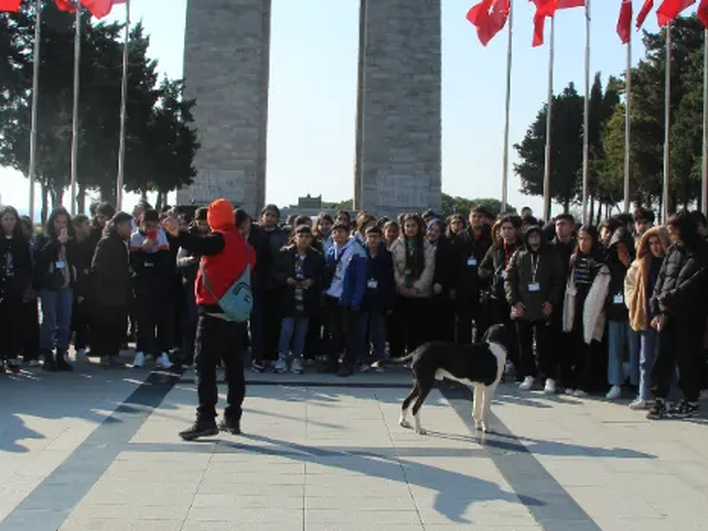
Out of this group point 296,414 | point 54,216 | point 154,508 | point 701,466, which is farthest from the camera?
point 54,216

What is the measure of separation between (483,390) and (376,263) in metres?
3.46

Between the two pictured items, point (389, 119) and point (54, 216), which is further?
point (389, 119)

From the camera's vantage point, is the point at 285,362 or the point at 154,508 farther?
the point at 285,362

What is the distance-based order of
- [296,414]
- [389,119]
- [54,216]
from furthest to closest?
[389,119] → [54,216] → [296,414]

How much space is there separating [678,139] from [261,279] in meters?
43.5

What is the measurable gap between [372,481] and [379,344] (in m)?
5.31

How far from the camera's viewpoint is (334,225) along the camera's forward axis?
12.0 m

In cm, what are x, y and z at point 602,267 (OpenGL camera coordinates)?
(212, -1, -992)

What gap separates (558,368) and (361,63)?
26285mm

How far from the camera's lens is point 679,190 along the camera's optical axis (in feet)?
181

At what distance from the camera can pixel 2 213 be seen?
35.1 ft

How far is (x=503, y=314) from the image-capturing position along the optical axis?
36.6 ft

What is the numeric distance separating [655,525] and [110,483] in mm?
2908

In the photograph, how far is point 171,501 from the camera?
601cm

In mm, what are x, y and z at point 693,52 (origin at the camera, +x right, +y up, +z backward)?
(15507, 9745, -52876)

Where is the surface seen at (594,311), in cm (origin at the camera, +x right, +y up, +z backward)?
(205, -39, -991)

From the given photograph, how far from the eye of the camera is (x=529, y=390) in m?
10.5

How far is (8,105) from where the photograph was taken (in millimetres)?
35944

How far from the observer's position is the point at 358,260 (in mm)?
11121

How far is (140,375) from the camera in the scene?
429 inches

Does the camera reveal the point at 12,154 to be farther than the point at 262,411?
Yes

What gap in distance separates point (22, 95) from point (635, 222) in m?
29.1
